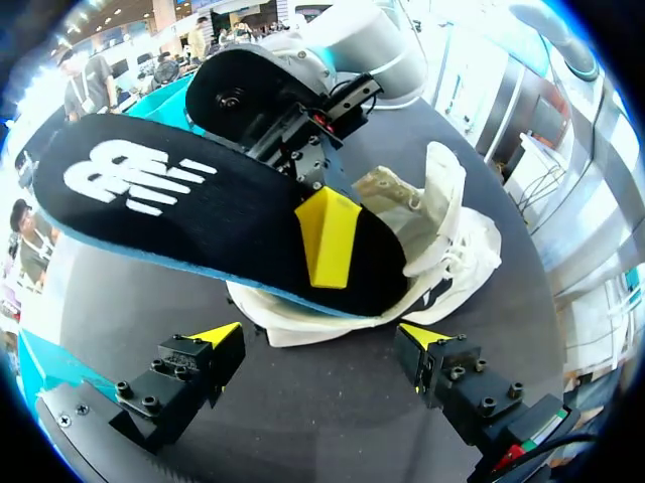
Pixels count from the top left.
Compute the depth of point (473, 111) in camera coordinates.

Estimated at 71.6 inches.

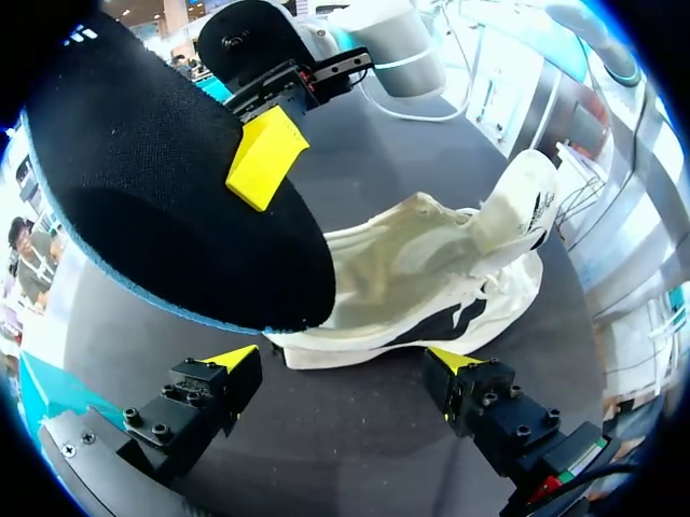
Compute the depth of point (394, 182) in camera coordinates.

Estimated at 12.3 inches.

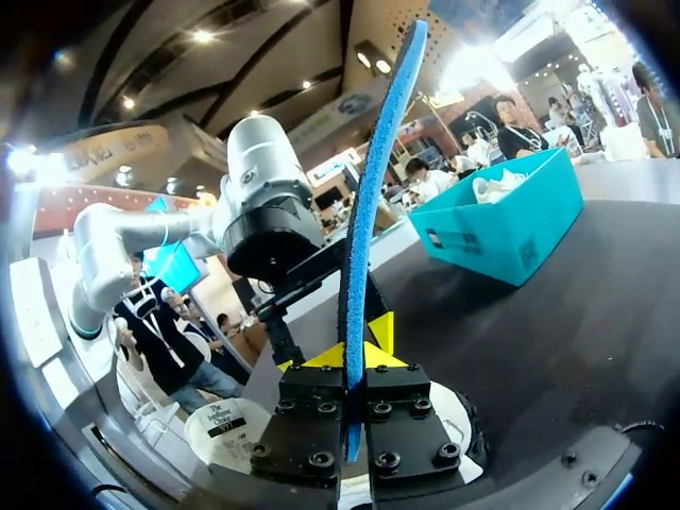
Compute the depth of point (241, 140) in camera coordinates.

Estimated at 9.7 inches.

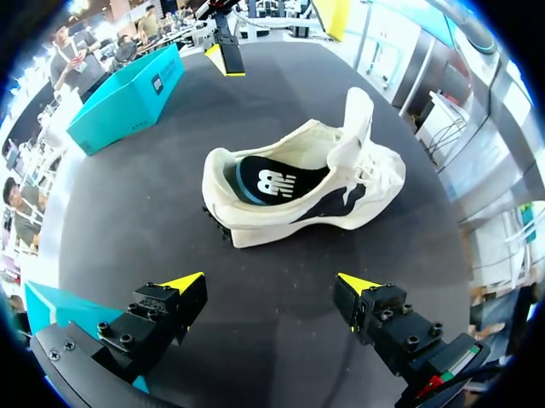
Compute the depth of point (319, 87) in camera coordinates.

Estimated at 15.5 inches.

